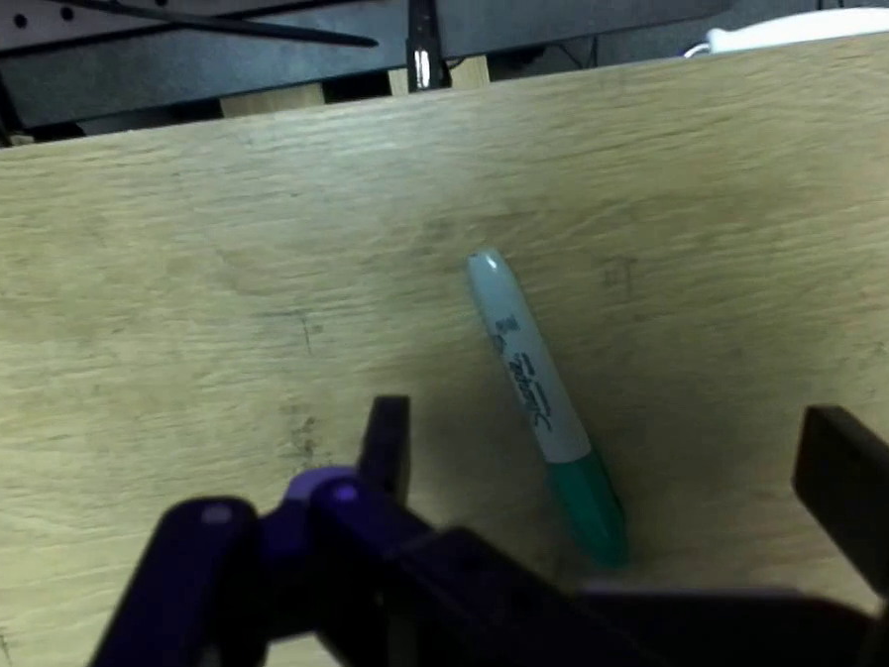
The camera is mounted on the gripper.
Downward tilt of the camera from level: 76 deg
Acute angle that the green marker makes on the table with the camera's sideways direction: 63 deg
